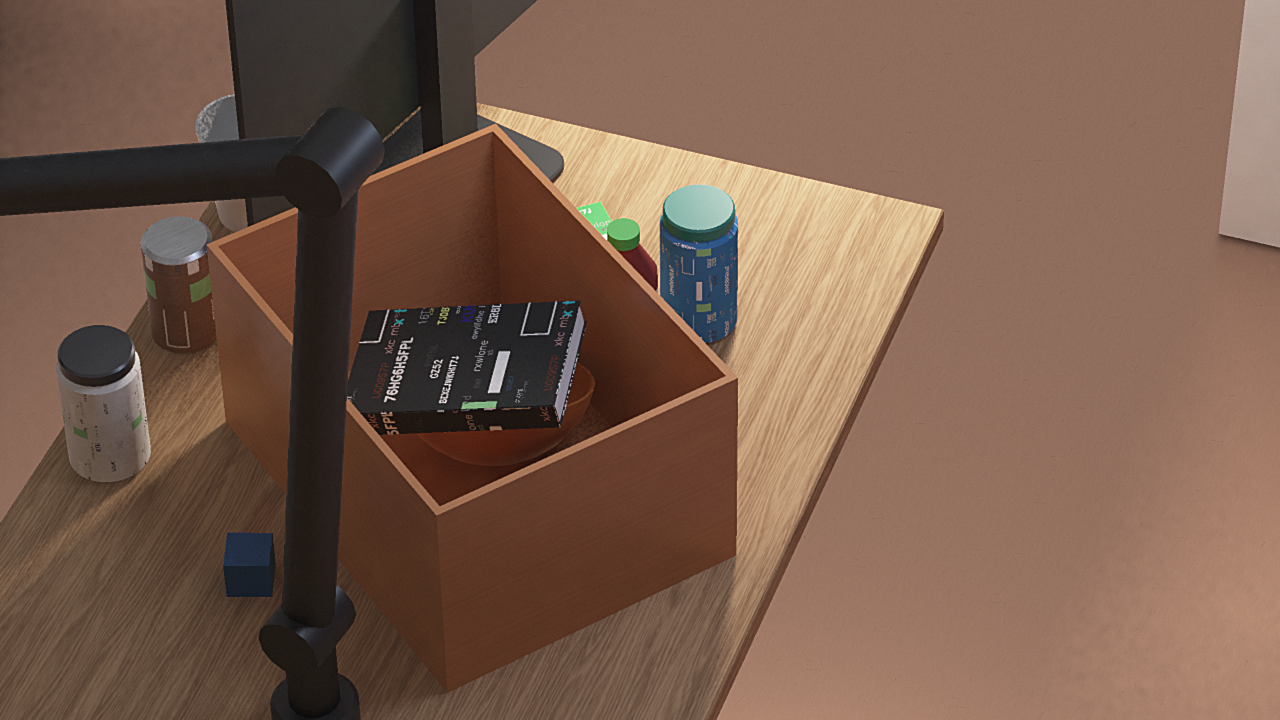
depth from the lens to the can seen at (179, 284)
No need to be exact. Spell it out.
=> thirteen feet
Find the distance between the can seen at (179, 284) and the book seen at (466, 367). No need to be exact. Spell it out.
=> one foot
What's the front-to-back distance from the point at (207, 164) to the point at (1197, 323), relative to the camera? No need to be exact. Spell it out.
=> seven feet
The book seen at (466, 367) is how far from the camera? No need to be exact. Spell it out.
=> twelve feet
